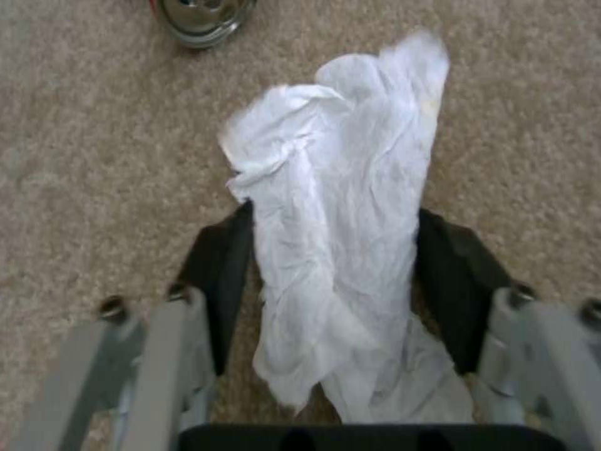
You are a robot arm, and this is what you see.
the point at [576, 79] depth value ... 5 in
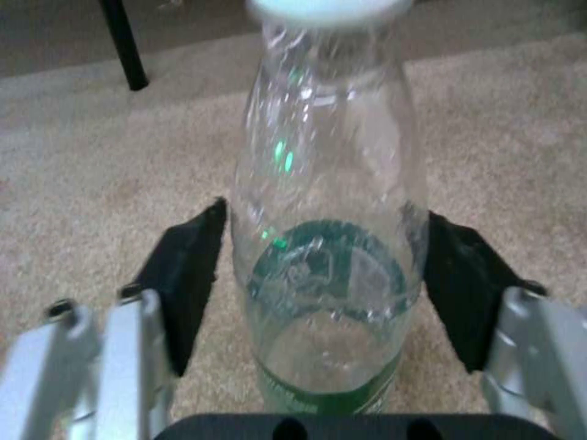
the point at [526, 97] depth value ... 13 in
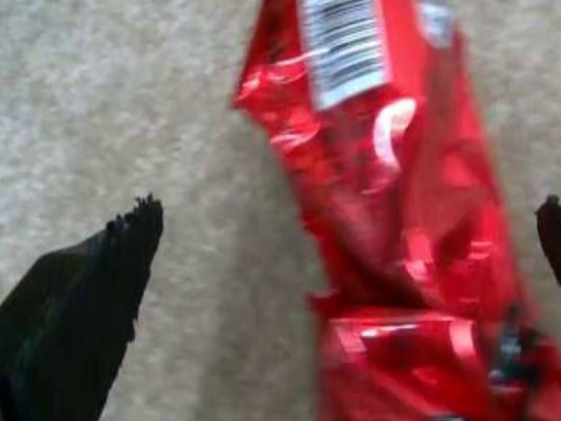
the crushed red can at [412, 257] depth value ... 4 in
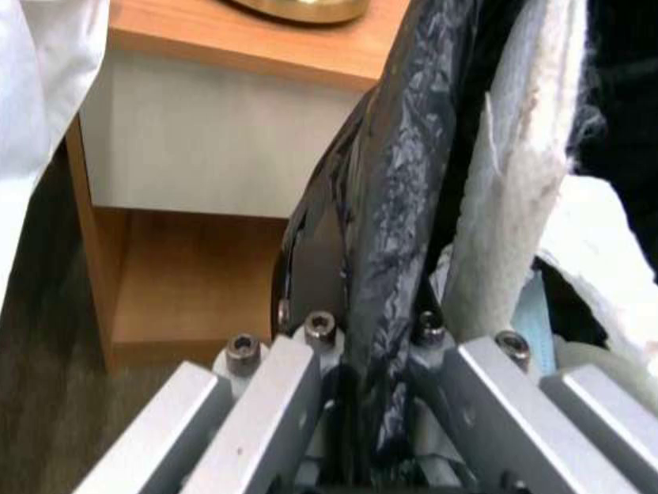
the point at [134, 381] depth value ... 23 in
